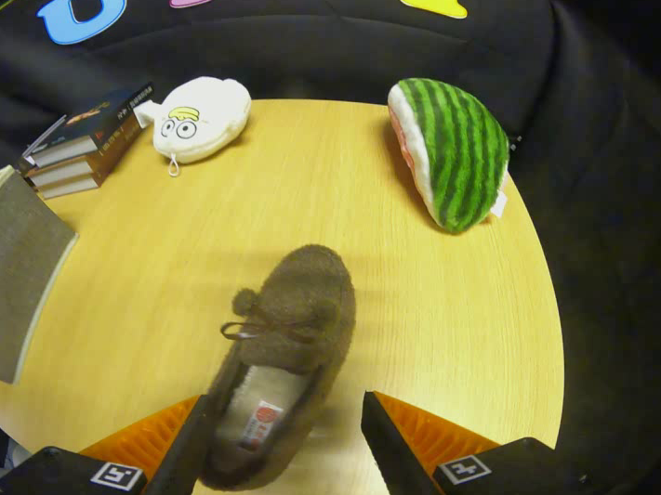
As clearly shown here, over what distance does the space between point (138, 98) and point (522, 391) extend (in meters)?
0.797

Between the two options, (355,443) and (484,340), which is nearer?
(355,443)

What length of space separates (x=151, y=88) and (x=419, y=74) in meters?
0.632

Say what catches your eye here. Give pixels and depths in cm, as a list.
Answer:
- white plush toy [202,120]: 39.2 cm
- watermelon-slice plush [453,152]: 31.7 cm
- round wooden table [448,324]: 27.9 cm
- brown fuzzy slipper [290,333]: 19.4 cm

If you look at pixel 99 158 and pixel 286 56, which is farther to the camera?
pixel 286 56

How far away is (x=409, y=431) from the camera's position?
9.8 cm

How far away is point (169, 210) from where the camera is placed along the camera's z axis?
37.6 cm

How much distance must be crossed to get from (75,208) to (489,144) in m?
0.631

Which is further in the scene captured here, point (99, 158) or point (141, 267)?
point (99, 158)

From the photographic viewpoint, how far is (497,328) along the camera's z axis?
276 mm

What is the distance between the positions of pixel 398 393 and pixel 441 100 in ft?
1.264

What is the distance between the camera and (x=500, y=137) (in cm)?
31.6

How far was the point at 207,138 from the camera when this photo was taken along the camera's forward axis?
1.336 ft

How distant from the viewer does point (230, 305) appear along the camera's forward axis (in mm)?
286

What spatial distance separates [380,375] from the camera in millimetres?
246

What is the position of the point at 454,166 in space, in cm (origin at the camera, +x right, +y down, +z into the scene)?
(14.3, -10.8, 31.9)

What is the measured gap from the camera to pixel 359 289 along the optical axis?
11.87 inches

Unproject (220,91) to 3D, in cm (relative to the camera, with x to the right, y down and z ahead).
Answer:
(-16.5, -30.1, 41.7)
